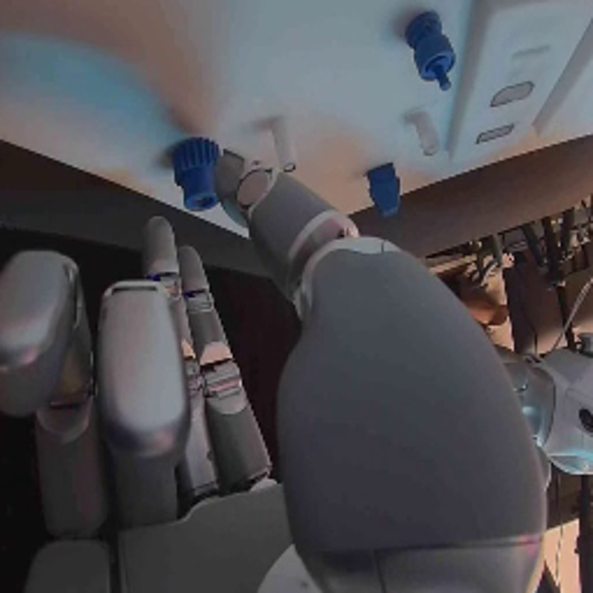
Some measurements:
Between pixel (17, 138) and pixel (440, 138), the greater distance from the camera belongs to pixel (440, 138).
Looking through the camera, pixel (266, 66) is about 0.099 m away.
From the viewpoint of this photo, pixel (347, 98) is 0.126 m away.
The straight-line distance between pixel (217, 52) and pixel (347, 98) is 0.062 m.
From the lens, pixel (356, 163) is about 0.186 m away.
